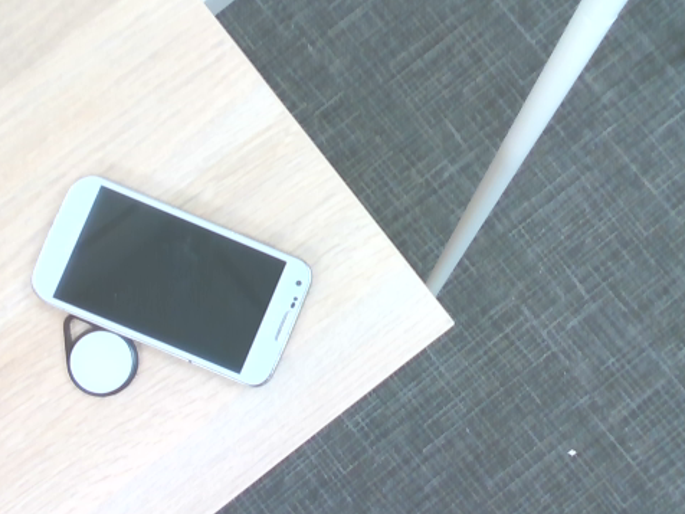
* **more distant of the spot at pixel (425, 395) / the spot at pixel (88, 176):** The spot at pixel (425, 395).
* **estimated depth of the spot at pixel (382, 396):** 113.1 cm.
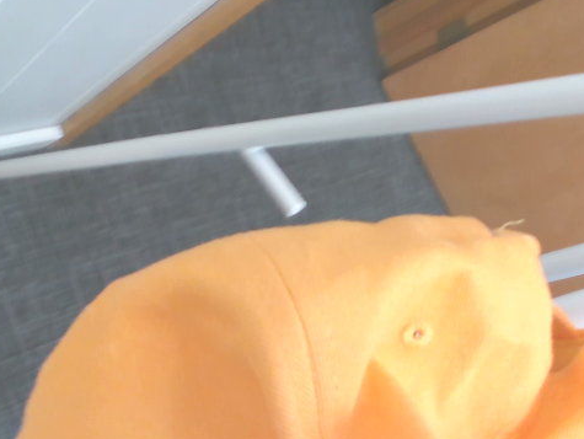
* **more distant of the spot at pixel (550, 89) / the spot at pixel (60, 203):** The spot at pixel (60, 203).
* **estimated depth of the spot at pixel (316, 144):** 167.2 cm.
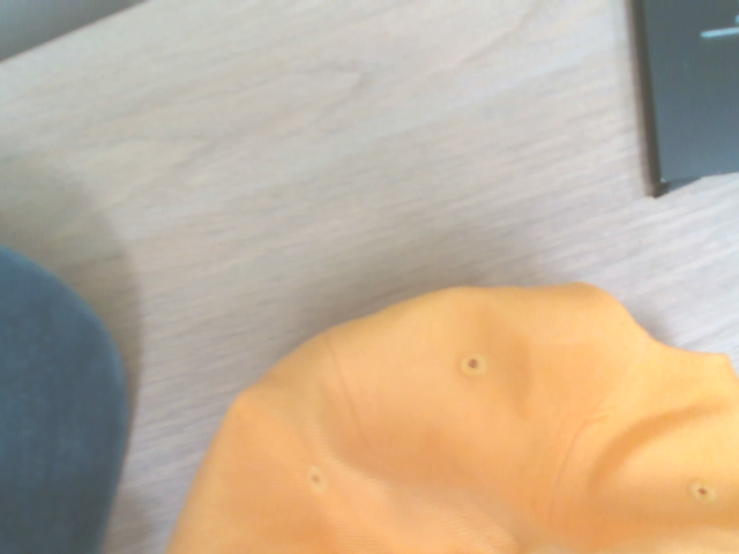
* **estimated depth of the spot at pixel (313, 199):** 24.6 cm.
